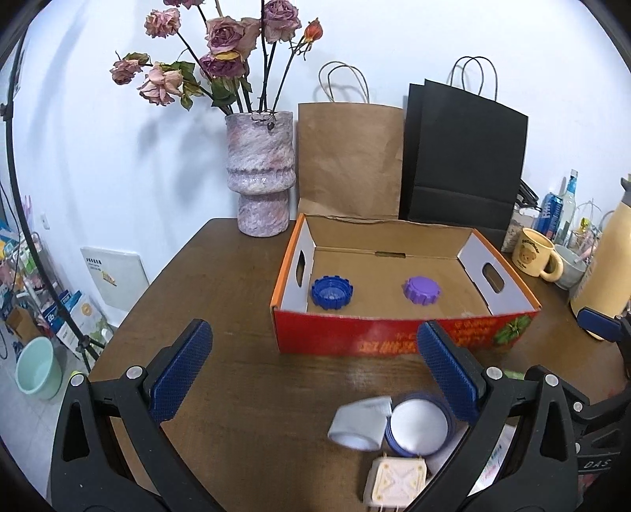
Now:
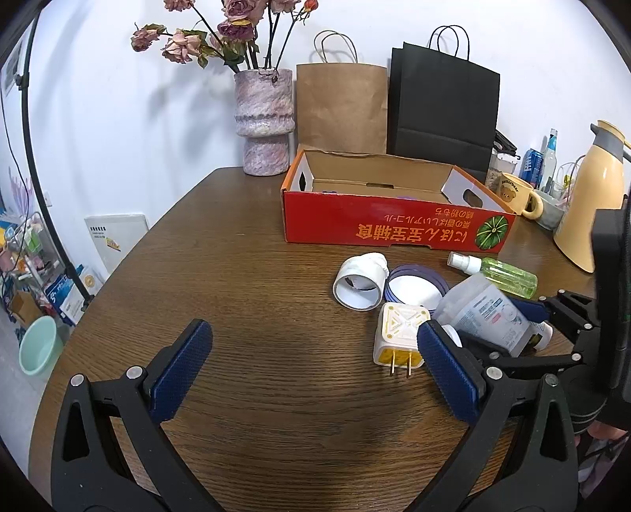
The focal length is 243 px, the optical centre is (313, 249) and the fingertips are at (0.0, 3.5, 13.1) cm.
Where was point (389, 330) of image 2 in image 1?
[380, 491]
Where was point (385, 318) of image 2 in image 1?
[378, 477]
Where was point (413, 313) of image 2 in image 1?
[408, 469]
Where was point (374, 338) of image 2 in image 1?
[364, 490]
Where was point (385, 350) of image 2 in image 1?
[372, 507]
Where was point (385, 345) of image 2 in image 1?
[374, 504]
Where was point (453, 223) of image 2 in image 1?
[472, 331]
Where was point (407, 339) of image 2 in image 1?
[396, 498]
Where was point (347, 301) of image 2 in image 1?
[341, 442]
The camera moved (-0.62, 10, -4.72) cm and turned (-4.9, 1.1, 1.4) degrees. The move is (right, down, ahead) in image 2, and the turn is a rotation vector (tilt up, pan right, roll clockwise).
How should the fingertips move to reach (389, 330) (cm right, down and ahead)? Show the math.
Same point in image 1: (380, 491)
Lens distortion: too large to triangulate
Depth ≈ 16.0 cm
Right of the camera ≈ 5.4 cm
Down from the camera ≈ 5.8 cm
From the fingertips = (right, down, depth) − fingertips = (5.4, 5.8, 16.0) − (0.0, 3.5, 13.1) = (5.4, 2.3, 2.9) cm
Would the fingertips close on that exact spot? no
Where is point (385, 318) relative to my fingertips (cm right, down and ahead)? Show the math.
Same point in image 1: (378, 477)
Lens distortion: too large to triangulate
Depth ≈ 16.9 cm
Right of the camera ≈ 5.3 cm
Down from the camera ≈ 5.1 cm
From the fingertips = (right, down, depth) − fingertips = (5.3, 5.1, 16.9) − (0.0, 3.5, 13.1) = (5.3, 1.6, 3.8) cm
Would the fingertips close on that exact spot? no
